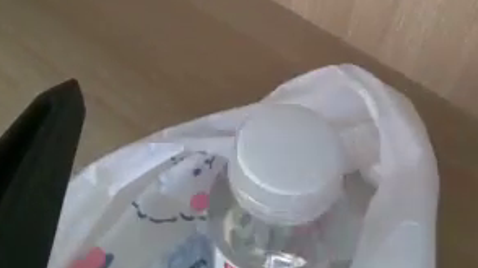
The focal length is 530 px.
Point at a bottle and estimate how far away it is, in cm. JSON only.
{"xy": [278, 194], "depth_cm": 18.6}
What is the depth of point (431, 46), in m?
0.40
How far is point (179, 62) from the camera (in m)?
0.46
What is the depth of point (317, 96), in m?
0.32
